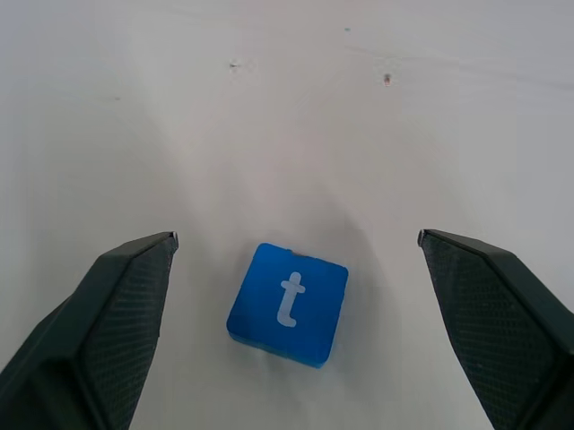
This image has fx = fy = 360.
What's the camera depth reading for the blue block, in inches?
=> 4.0
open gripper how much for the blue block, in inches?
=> 1.2
